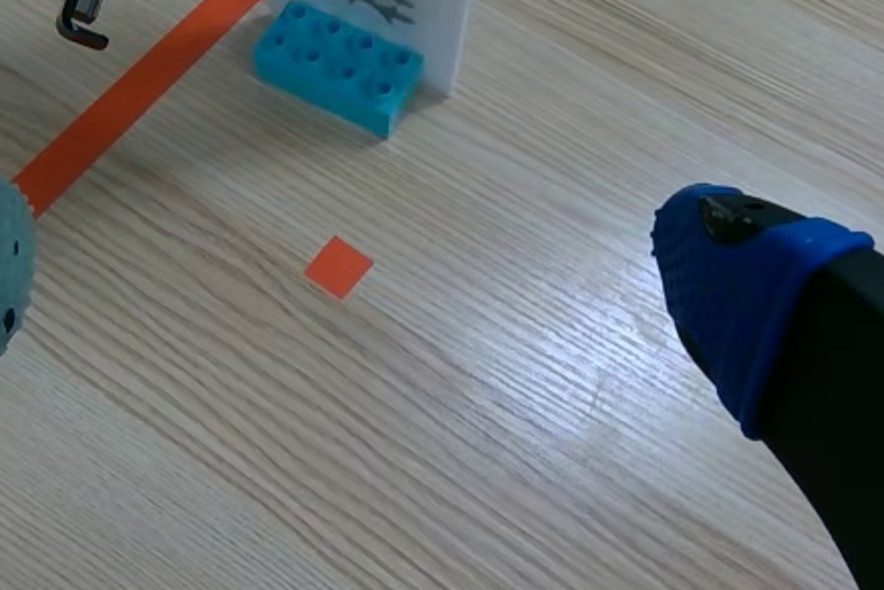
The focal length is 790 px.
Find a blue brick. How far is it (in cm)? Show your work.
Pixel: (349, 73)
Endpoints: (264, 32), (407, 98)
Size in pixels = sqrt((407 - 264)^2 + (98 - 32)^2) = 157 px
Physical size: about 6.7 cm
Depth = focal length * physical size / size in pixels = 790 * 6.7 / 157 = 33.7 cm
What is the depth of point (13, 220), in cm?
10.5
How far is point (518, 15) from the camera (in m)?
0.378
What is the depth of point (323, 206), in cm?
31.9
